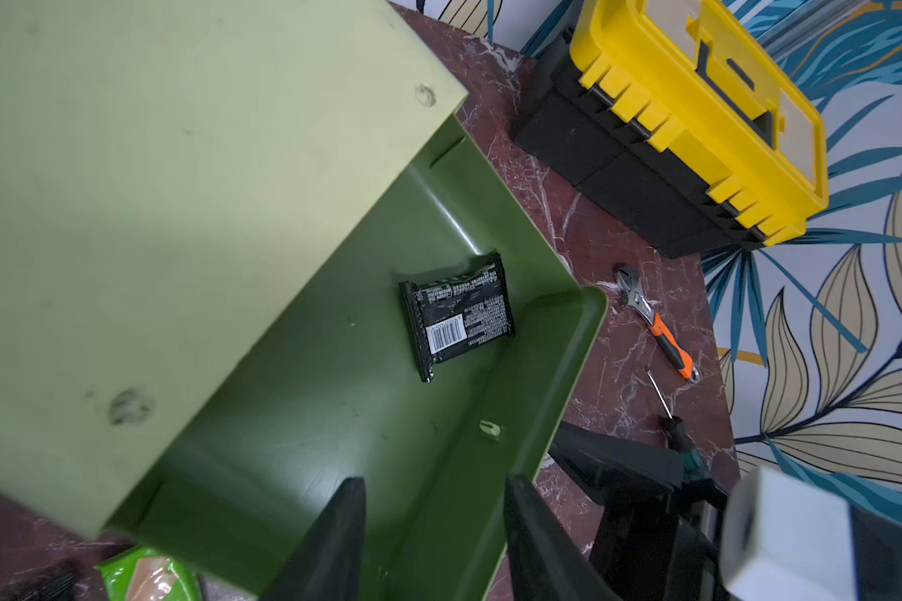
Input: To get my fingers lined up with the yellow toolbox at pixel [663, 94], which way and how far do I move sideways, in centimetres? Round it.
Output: right: 22 centimetres
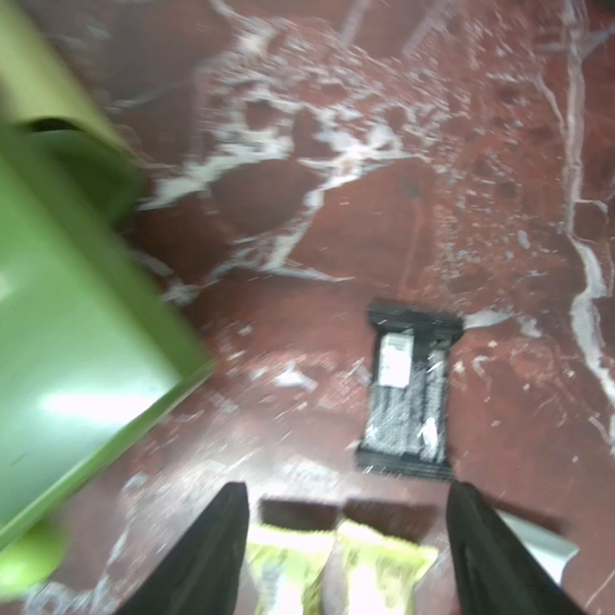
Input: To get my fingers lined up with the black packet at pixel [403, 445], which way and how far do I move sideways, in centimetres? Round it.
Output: right: 3 centimetres
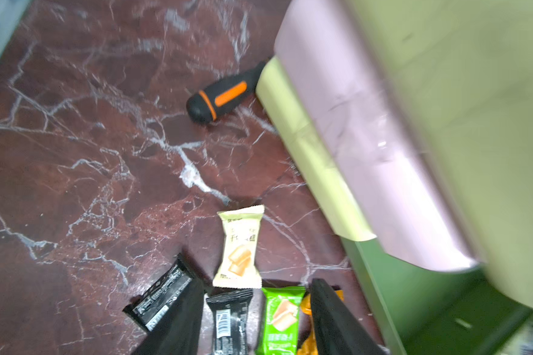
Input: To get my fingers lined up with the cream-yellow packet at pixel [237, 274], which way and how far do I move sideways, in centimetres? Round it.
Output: left: 2 centimetres
